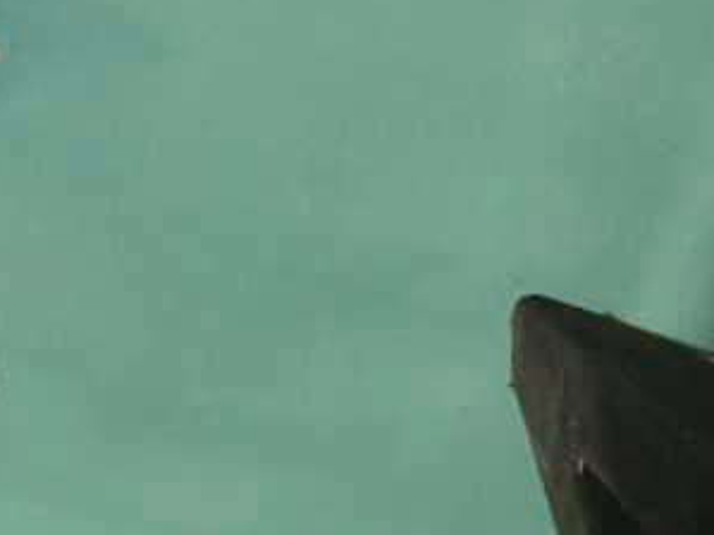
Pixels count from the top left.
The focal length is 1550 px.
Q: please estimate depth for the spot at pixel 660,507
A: 4.8 in
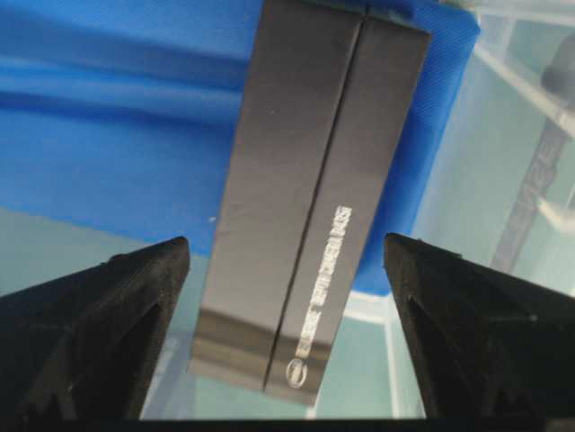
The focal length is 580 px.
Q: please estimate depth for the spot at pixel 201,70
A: 10.4 in
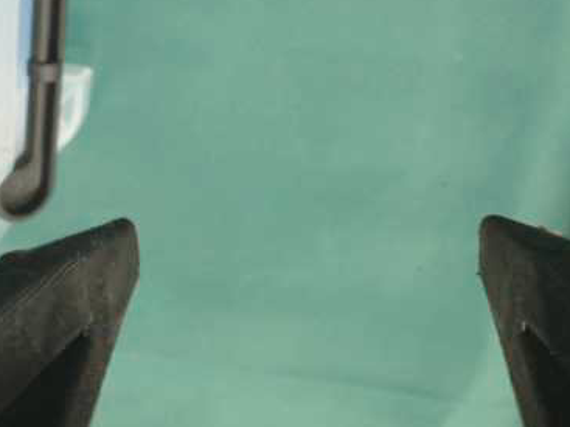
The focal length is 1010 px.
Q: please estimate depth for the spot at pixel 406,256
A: 16.7 in
